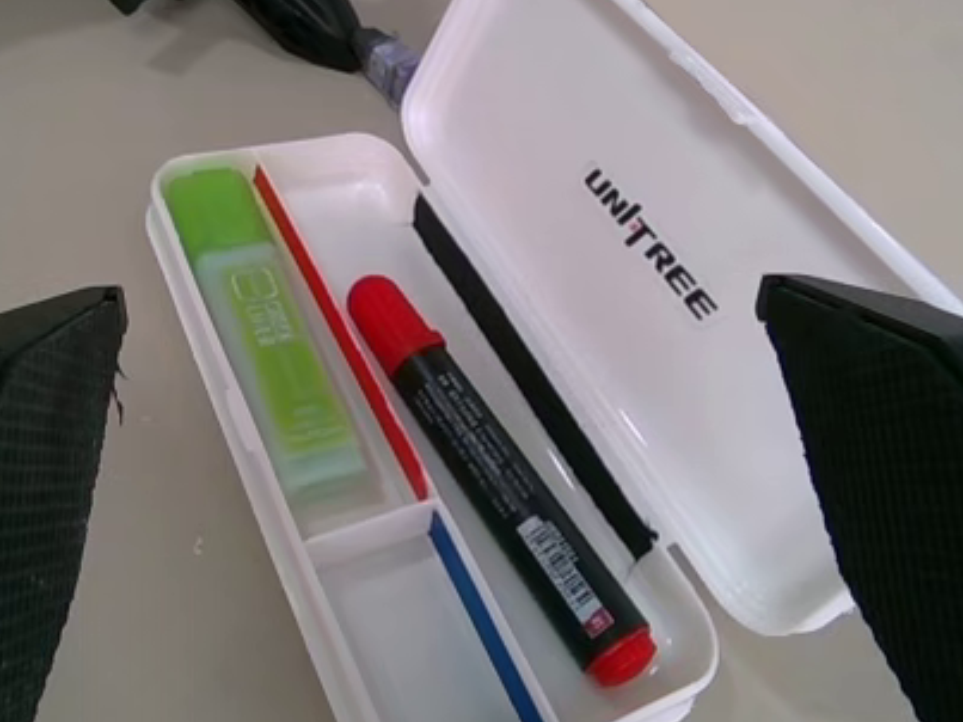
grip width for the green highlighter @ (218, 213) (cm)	2.2
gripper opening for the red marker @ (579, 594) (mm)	17
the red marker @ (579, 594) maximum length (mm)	126
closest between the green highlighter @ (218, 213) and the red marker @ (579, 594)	red marker
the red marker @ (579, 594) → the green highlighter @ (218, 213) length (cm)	14.9
